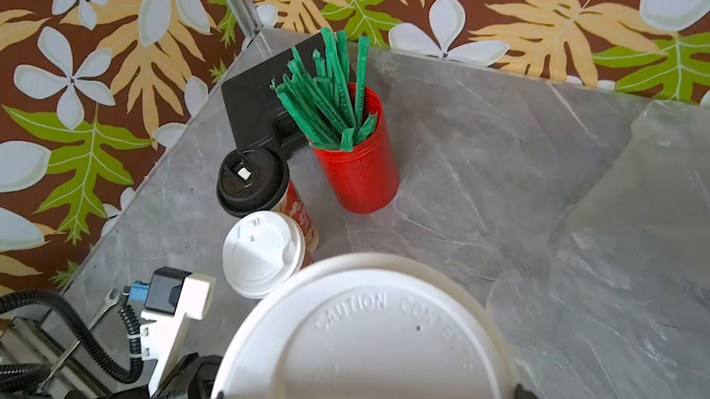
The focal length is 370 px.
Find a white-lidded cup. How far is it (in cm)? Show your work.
Location: (265, 244)
Edge pixels: (226, 277), (297, 224)
Size in the image = sqrt((297 - 226)**2 + (277 - 224)**2) = 89 px
Real size ~ 8.7 cm
Distance from the camera = focal length * real size / size in the image = 370 * 8.7 / 89 = 36.2 cm
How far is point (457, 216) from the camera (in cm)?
53.2
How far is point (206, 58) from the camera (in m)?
0.818
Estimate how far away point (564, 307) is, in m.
0.449
